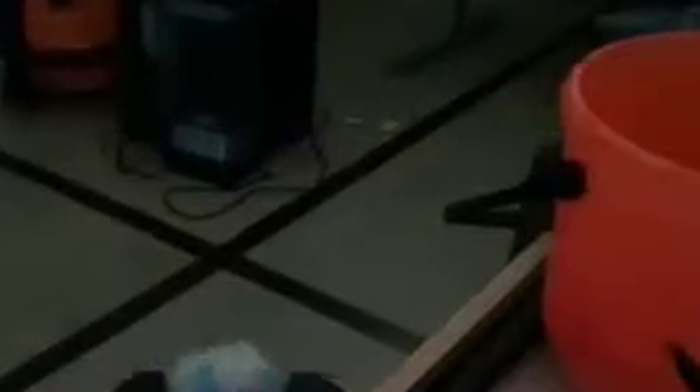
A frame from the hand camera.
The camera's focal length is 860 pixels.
The distance between the lens and pixel (459, 103) is 9 feet.
Of pixel (111, 293) and pixel (293, 206), the more distant from the viewpoint is pixel (293, 206).
As the crow flies, pixel (27, 264) to pixel (293, 206) is 2 feet.
Pixel (17, 22) lies at roughly 9 feet from the camera.
Looking through the camera, pixel (27, 264) is about 6 feet away.
Of pixel (159, 224) and pixel (451, 14), the one in front from the camera's view is pixel (159, 224).
